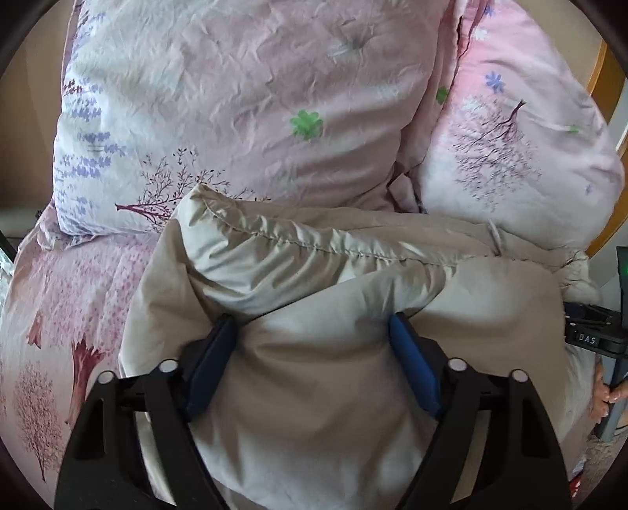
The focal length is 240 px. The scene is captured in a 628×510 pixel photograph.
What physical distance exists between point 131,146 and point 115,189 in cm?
4.4

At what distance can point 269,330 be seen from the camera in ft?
0.363

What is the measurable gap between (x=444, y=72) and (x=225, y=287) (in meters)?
0.299

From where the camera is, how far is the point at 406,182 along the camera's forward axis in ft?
0.855

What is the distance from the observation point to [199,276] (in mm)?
113

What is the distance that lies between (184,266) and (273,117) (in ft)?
0.397

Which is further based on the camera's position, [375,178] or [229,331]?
[375,178]

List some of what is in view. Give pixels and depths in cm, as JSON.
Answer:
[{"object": "floral pillows", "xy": [235, 98], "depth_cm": 13.9}]

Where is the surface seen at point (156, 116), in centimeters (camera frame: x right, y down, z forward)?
(-11.7, -10.6, 13.0)

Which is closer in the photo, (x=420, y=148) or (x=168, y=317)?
(x=168, y=317)

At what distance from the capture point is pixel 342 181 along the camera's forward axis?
20.2 cm

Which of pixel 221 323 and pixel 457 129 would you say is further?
pixel 457 129

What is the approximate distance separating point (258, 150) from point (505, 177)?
26.9 centimetres

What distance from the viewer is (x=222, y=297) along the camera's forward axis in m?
0.112

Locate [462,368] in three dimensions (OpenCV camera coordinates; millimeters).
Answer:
(54, 40, 68)

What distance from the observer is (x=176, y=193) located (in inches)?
6.67

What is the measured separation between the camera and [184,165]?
158 mm

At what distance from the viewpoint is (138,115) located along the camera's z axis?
126 mm
